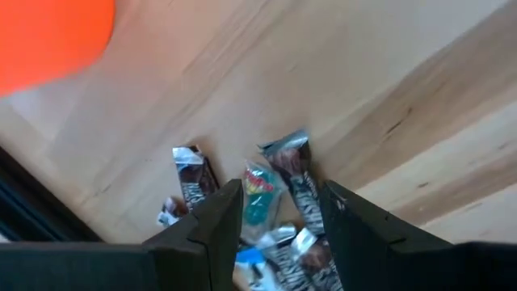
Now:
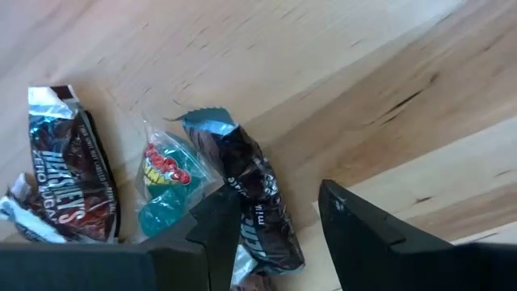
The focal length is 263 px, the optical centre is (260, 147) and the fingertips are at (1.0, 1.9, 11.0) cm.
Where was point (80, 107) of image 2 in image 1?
[202, 155]
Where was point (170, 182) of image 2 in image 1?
[262, 191]
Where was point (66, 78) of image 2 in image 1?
[193, 138]
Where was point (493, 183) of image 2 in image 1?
[466, 170]
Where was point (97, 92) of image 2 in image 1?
[210, 143]
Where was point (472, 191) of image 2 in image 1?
[455, 177]
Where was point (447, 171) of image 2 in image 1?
[433, 166]
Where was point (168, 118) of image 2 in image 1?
[254, 154]
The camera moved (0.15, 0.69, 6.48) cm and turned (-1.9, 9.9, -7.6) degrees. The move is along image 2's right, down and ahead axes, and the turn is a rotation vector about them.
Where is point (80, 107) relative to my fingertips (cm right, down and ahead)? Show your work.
In image 1: (202, 155)
Lens distortion: small
With the camera's turn undone = (202, 155) rotated by (1.9, -9.9, 7.6) degrees = (152, 135)
Shift in x = 152 - 80 = 72 px
Pixels from centre = 152 - 260 = -108 px
Depth = (focal length · move right - pixels from centre · move ahead) / shift = (263 · 0.15 - (-108) · 6.48) / 72 = (39.45 - (-699.84)) / 72 = 739.29 / 72 = 10.3 cm
Right of the camera = (x - centre x) · depth / focal length = (80 - 260) · 10.3 / 263 = -7.0 cm
Down from the camera = (y - centre y) · depth / focal length = (107 - 147) · 10.3 / 263 = -1.6 cm
From the fingertips = (right, down, depth) - fingertips = (-7.0, -1.6, 10.3) - (1.0, 1.9, 11.0) = (-8.0, -3.5, -0.7) cm
Is that point where the fingertips would close? no
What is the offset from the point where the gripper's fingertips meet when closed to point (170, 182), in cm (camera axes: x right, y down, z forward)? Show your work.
In image 1: (262, 191)
Lens distortion: small
With the camera's turn undone = (262, 191) rotated by (1.9, -9.9, 7.6) degrees = (211, 180)
Shift in x = 211 - 170 = 41 px
Pixels from centre = 211 - 260 = -49 px
Depth = (focal length · move right - pixels from centre · move ahead) / shift = (263 · 0.15 - (-49) · 6.48) / 41 = (39.45 - (-317.52)) / 41 = 356.97 / 41 = 8.7 cm
Right of the camera = (x - centre x) · depth / focal length = (170 - 260) · 8.7 / 263 = -3.0 cm
Down from the camera = (y - centre y) · depth / focal length = (182 - 147) · 8.7 / 263 = 1.2 cm
From the fingertips = (right, down, depth) - fingertips = (-3.0, 1.2, 8.7) - (1.0, 1.9, 11.0) = (-4.0, -0.7, -2.3) cm
Is that point where the fingertips would close? maybe
